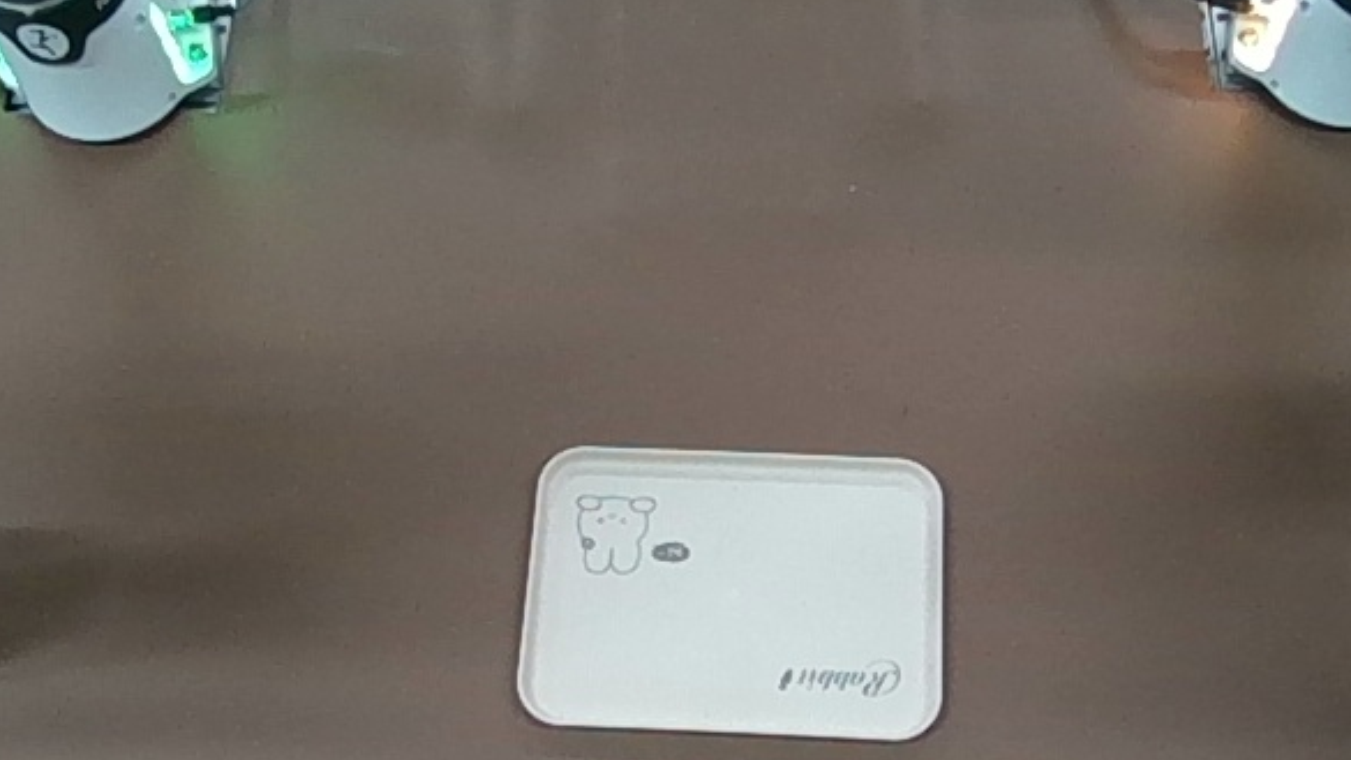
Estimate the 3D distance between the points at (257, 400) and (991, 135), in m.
0.639
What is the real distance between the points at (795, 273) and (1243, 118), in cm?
40.5
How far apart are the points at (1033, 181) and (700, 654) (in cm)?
49.4
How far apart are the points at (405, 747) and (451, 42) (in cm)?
62.3
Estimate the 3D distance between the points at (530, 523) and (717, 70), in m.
0.433
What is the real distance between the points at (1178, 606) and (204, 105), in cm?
90.0
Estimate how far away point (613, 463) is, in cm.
116.9
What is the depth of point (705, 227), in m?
1.236
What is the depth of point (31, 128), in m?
1.285
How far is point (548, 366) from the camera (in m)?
1.203
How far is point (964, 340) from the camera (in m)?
1.203
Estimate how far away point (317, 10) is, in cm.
133.0
